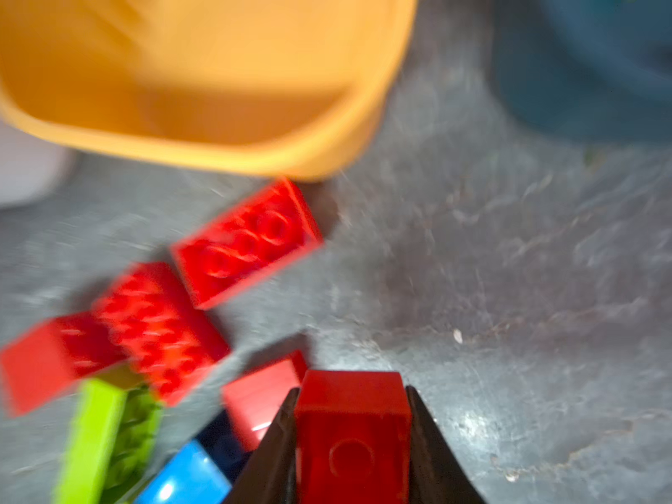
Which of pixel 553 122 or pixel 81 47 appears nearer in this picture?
pixel 553 122

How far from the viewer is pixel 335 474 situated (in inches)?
2.85

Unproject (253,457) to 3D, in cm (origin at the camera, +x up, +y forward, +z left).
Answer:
(-4.5, 6.8, 1.9)

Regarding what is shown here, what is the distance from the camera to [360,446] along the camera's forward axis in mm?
72

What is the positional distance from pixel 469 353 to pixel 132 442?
17.4 centimetres

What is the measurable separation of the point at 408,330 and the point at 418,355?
0.041ft

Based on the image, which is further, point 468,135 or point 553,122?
point 468,135

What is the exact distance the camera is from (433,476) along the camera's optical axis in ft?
0.203

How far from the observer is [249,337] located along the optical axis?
0.512ft

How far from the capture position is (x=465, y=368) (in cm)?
13.6

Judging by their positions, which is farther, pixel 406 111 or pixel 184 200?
pixel 184 200

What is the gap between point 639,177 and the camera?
122 millimetres

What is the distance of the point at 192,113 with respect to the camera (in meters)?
0.158

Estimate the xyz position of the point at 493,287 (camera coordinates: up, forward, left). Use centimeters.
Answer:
(-1.6, 13.4, -7.6)

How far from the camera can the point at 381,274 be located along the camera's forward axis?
14.3 cm

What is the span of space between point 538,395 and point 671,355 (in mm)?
58

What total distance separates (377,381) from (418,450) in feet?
0.064

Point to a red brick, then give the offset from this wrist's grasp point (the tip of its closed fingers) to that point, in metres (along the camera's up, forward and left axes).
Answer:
(353, 440), offset (0.004, -0.023, -0.002)
